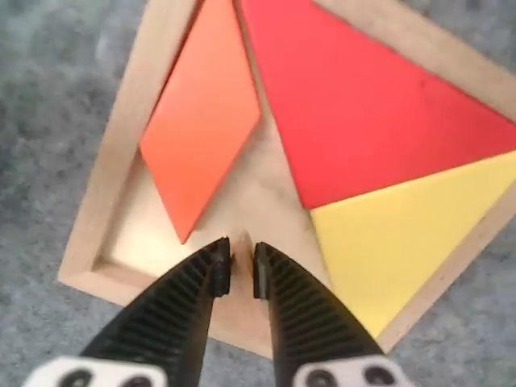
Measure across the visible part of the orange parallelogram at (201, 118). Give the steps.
True span ~ 2.6 cm
Endpoints: (159, 100), (246, 139)
Apparent span = sqrt((246 - 159)**2 + (139 - 100)**2) = 95 px
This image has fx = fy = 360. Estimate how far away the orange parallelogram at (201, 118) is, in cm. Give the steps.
Depth = focal length * true span / apparent span = 360 * 2.6 / 95 = 9.9 cm
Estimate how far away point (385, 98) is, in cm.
9.6
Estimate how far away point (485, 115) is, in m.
0.098
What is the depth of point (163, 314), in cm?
9.0
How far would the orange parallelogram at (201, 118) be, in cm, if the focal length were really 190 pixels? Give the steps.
Depth = focal length * true span / apparent span = 190 * 2.6 / 95 = 5.2 cm
